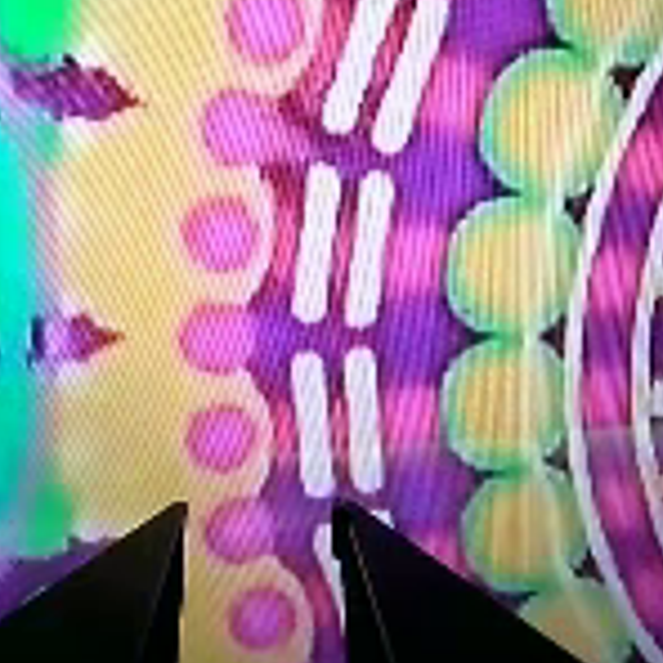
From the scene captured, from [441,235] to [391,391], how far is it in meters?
0.041

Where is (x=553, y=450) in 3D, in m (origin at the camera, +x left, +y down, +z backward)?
(-0.057, 0.031, -0.284)

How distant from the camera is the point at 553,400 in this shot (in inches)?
11.04

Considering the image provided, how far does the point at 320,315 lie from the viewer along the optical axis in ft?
0.879

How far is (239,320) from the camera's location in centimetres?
26.6

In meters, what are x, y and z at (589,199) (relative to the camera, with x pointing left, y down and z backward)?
(-0.062, -0.032, -0.268)

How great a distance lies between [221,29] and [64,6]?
36mm

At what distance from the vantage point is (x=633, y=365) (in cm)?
28.0

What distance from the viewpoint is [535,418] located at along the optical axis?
0.922 feet

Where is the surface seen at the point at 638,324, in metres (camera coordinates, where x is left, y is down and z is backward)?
(-0.077, -0.002, -0.278)

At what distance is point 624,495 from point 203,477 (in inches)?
4.36

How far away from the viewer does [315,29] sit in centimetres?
25.1

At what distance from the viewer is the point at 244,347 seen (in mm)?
268

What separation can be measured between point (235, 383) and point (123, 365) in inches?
1.12

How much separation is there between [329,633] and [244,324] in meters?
0.088

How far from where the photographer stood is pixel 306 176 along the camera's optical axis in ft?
0.850

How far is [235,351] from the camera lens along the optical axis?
0.879 feet

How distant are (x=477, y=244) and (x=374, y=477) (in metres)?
0.065
